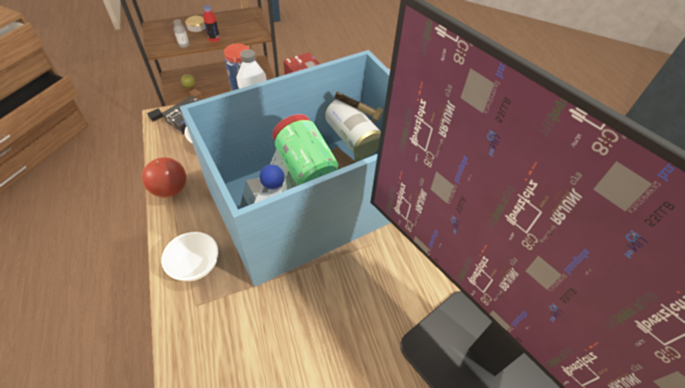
- the bowl near [190, 256] depth (from camera): 0.77 m.
- the ball near [271, 176] observed depth: 0.68 m.
- the bolt near [360, 106] depth estimate: 0.80 m.
- sensor-to-spot at [303, 233] distance: 0.69 m.
- spatial distance the ball near [271, 176] to the can near [353, 128]: 0.19 m.
- the can near [353, 128] z-depth: 0.78 m.
